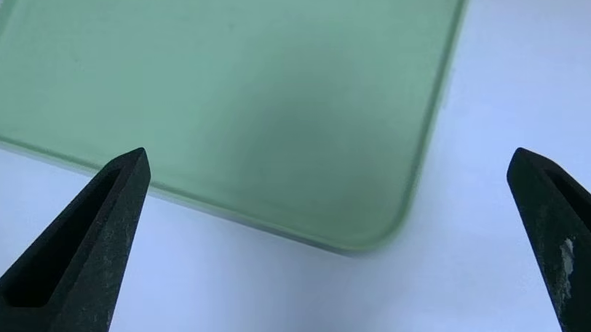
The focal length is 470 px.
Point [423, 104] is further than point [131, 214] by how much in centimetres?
21.2 centimeters
